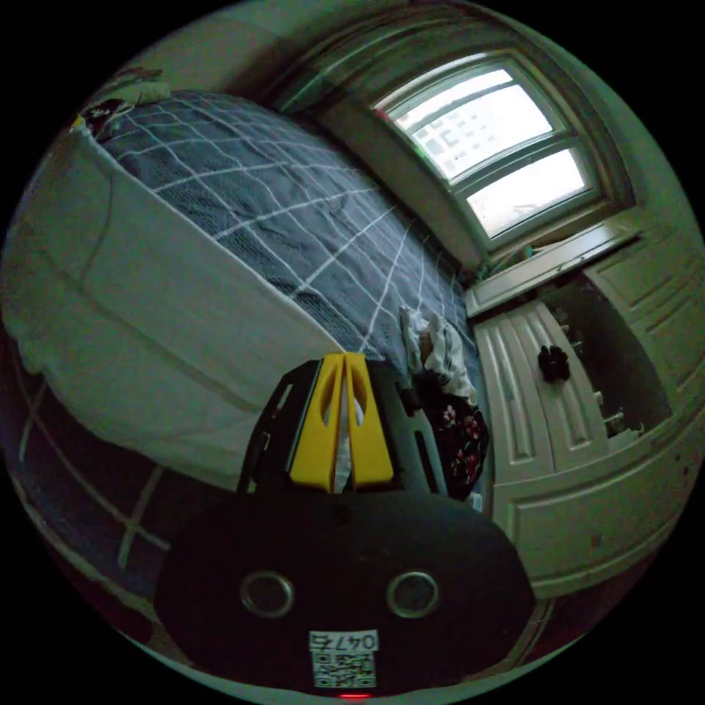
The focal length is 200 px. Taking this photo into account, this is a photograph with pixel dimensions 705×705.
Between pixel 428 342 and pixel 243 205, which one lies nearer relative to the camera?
pixel 243 205

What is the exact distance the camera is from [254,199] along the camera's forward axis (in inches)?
19.44

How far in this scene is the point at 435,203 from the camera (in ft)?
5.517

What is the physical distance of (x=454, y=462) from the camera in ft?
2.195

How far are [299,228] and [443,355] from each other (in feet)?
2.228

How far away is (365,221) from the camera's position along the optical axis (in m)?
1.012

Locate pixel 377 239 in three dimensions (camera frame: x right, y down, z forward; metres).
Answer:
(0.138, -0.649, 1.014)

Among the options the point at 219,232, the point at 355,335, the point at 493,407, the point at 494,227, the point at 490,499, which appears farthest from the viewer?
the point at 494,227

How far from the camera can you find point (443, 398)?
2.443 feet

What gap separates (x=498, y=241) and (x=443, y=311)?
5.193 feet

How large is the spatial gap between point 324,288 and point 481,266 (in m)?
2.196

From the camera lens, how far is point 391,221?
4.404 feet

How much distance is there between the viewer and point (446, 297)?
59.03 inches

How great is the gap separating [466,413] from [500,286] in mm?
1394

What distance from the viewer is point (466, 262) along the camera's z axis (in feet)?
6.645

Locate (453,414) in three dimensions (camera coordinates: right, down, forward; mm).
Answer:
(402, 222, 740)

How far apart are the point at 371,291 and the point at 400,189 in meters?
1.782

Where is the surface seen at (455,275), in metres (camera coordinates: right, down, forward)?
(1.116, -0.884, 1.953)

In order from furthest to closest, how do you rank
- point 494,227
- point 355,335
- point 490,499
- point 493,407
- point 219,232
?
point 494,227
point 493,407
point 490,499
point 355,335
point 219,232

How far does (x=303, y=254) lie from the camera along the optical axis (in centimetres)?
57.7

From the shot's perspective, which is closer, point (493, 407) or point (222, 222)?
point (222, 222)

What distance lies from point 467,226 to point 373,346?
2114 mm

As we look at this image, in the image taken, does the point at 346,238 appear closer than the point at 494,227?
Yes
